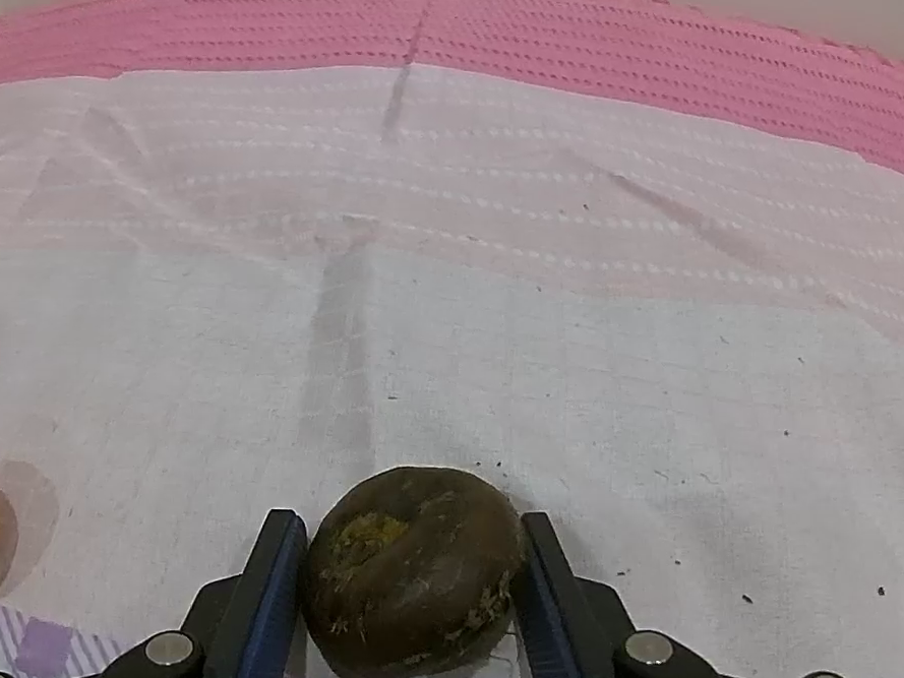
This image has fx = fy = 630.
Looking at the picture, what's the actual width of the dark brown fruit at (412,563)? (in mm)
37 millimetres wide.
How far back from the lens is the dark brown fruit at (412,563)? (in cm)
9.2 centimetres from the camera.
